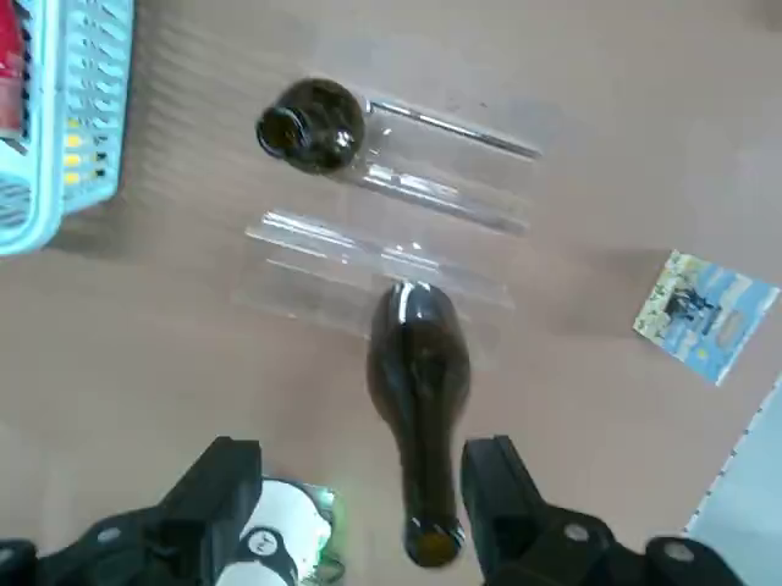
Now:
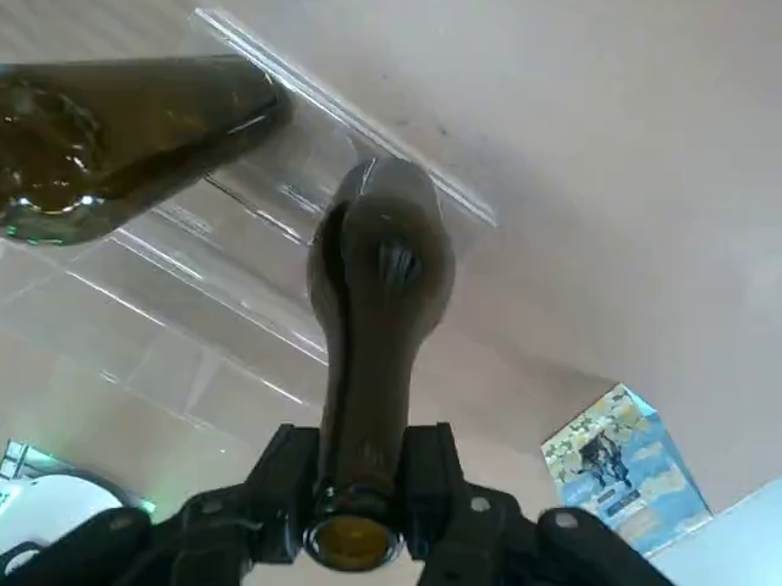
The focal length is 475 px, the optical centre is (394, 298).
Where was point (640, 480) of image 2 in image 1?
[718, 297]
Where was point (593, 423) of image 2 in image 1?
[665, 287]
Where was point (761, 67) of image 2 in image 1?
out of view
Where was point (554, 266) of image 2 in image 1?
[591, 174]
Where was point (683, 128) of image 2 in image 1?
[644, 47]
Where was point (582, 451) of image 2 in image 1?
[666, 309]
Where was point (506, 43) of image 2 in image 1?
[508, 34]
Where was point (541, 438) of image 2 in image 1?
[631, 319]
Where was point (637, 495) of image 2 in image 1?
[719, 308]
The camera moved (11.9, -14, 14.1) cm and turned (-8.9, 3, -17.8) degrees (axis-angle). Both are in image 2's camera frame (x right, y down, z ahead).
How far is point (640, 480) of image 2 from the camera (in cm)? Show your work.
Same point in image 1: (718, 297)
Lens distortion: small
Without the rotation = (718, 297) rotated by (8.9, -3, 17.8) degrees = (679, 318)
Shift in y = 318 − 480 = -162 px
Pixels from centre = 318 − 298 = 20 px
Depth = (focal length × move down − pixels from centre × move ahead) / shift = (475 × (-14) − 20 × 14.1) / (-162) = (-6650 − 282) / (-162) = -6932 / (-162) = 42.8 cm
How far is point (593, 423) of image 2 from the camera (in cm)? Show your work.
Same point in image 1: (665, 287)
Lens distortion: small
Without the rotation = (665, 287) rotated by (8.9, -3, 17.8) degrees = (636, 293)
Shift in y = 293 − 423 = -130 px
Pixels from centre = 293 − 298 = -5 px
Depth = (focal length × move down − pixels from centre × move ahead) / shift = (475 × (-14) − (-5) × 14.1) / (-130) = (-6650 − (-70.5)) / (-130) = -6579.5 / (-130) = 50.6 cm
